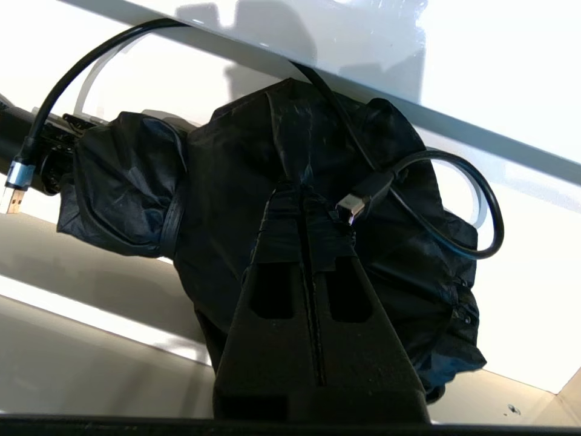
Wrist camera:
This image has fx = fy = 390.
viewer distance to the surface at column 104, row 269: 22.4 centimeters
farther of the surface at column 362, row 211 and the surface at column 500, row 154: the surface at column 500, row 154
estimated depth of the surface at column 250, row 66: 20.6 centimeters
